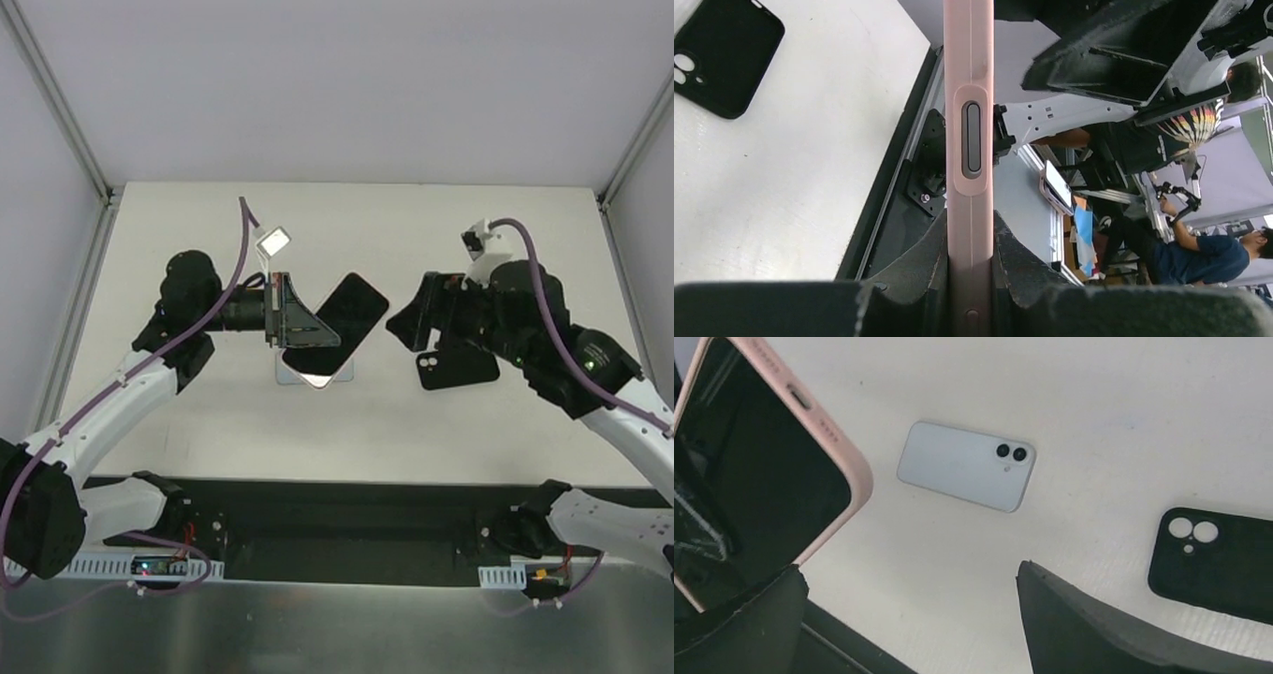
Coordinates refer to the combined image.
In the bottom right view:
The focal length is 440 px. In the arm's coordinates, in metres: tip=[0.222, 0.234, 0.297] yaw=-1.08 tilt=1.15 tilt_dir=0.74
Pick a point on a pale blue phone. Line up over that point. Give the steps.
Pale blue phone: at (966, 465)
Spot straight below the gripper: (1065, 596)
Offset right in the picture ≈ -0.088 m
Offset up in the picture ≈ 0.137 m
Picture right, in the arm's axes = (cos(yaw), sin(yaw)) = (cos(-1.08), sin(-1.08)) = (0.471, -0.882)
Picture up, in the arm's axes = (-sin(yaw), cos(yaw)) = (0.882, 0.471)
Move = offset right · picture right + offset up · picture up = -0.088 · (0.471, -0.882) + 0.137 · (0.882, 0.471) = (0.079, 0.142) m
Target = tip + move = (0.222, 0.234) + (0.079, 0.142) = (0.301, 0.376) m
Length of the move = √(0.079² + 0.142²) = 0.162 m
Lined up before moving (within 0.02 m)? 0.162 ≥ 0.02, so no
